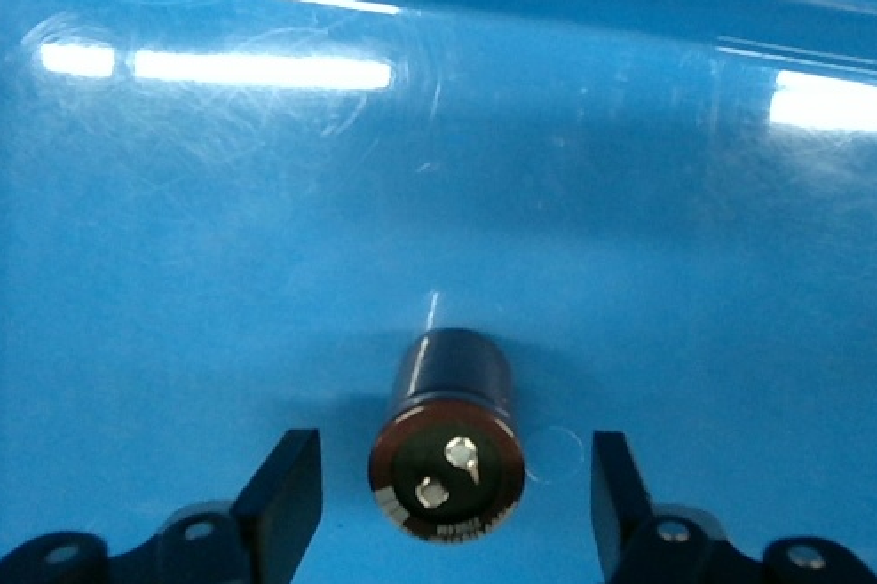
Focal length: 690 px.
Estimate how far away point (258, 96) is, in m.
0.165
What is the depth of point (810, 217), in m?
0.174
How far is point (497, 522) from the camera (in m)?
0.133
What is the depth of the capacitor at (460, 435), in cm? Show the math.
Actual size ~ 2.7 cm
Edge pixels: (377, 435), (517, 435)
Size in pixels = 517 - 377 = 140 px
Depth = focal length * actual size / size in pixels = 690 * 2.7 / 140 = 13.3 cm
